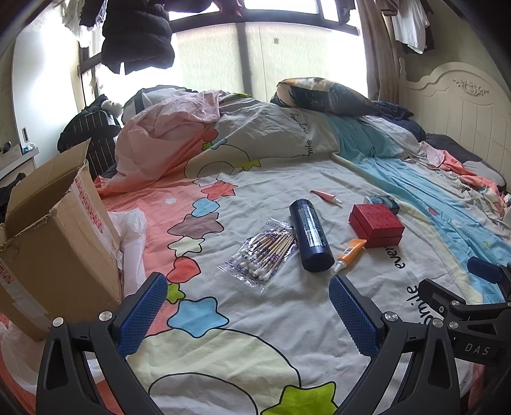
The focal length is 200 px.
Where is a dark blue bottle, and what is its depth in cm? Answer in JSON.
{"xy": [316, 255], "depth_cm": 21.5}
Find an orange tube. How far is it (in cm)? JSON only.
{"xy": [355, 245], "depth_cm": 23.9}
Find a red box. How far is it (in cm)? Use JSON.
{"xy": [378, 222], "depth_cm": 23.7}
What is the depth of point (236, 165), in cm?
53.2
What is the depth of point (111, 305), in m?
0.172
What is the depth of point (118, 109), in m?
0.746
